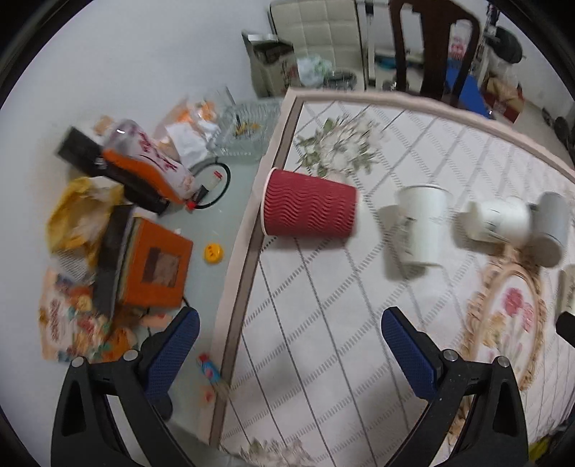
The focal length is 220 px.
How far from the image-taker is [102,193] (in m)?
0.267

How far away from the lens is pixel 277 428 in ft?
0.886

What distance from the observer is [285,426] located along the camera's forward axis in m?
0.269

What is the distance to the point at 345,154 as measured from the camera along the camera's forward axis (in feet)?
1.241

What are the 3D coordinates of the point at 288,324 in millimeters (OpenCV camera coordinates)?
(0, 126, 321)

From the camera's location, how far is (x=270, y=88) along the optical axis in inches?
31.43

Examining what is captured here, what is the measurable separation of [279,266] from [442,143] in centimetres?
40.8

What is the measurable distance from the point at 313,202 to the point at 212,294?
22.7 centimetres

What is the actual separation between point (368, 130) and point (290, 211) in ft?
0.833

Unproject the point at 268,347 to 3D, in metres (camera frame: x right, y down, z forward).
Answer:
(-0.030, 0.165, 0.317)

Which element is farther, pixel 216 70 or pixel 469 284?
pixel 216 70

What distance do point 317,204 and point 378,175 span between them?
148 mm

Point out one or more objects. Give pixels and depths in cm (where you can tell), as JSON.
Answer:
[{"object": "padded cream chair", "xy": [319, 28]}, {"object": "drink bottle", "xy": [143, 161], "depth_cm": 29.1}, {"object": "dark wooden chair", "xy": [431, 47]}]

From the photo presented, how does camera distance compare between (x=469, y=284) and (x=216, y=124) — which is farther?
(x=216, y=124)

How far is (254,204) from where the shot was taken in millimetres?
386

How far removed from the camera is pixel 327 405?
269 millimetres

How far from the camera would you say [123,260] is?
249mm
